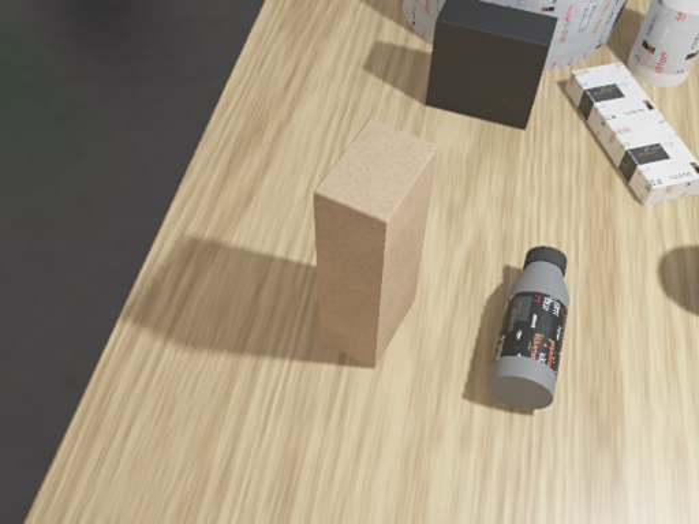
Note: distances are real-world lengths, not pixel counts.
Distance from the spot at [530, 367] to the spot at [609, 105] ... 29cm
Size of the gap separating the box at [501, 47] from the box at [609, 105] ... 4cm
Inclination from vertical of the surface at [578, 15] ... 3°
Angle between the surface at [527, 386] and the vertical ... 1°
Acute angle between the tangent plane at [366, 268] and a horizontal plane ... 90°
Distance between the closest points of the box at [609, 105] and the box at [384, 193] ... 21cm
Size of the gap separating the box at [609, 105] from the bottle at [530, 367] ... 11cm
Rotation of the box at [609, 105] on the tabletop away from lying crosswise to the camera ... 75°
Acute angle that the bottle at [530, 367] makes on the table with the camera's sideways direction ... 72°
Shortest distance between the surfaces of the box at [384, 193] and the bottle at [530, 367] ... 6cm
